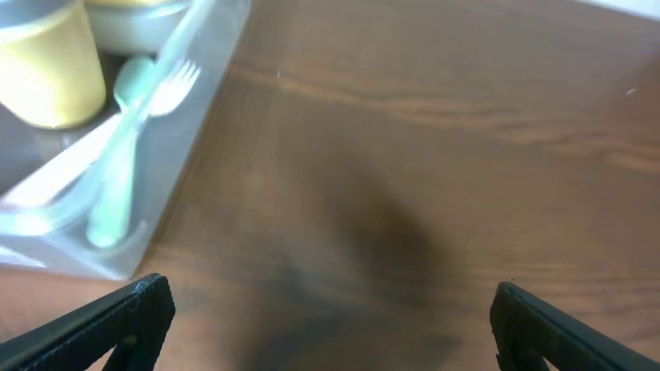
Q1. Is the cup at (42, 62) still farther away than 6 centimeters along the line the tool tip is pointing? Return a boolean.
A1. True

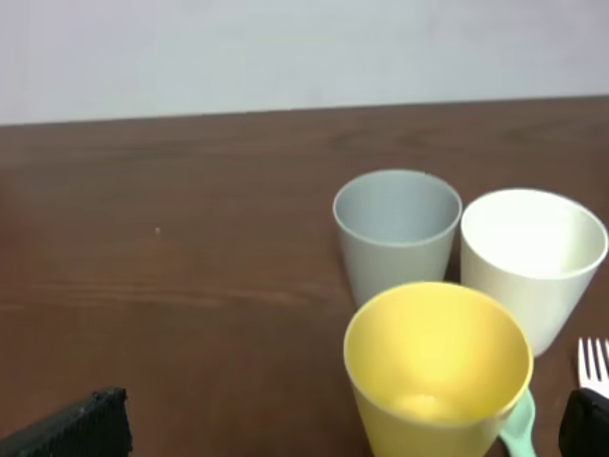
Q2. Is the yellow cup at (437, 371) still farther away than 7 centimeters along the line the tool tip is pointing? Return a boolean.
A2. True

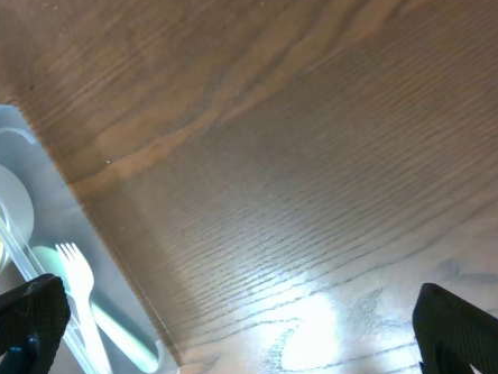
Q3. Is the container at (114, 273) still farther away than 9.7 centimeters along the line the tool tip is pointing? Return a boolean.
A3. True

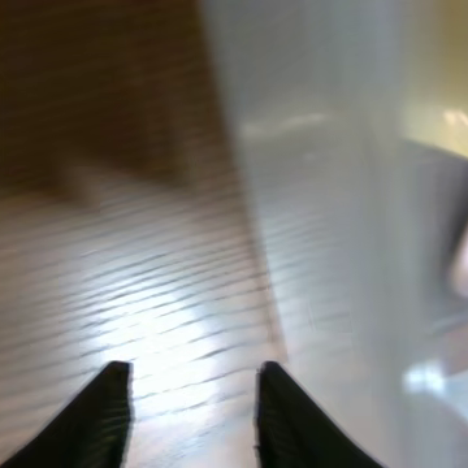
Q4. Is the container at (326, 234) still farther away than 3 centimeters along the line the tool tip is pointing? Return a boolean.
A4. True

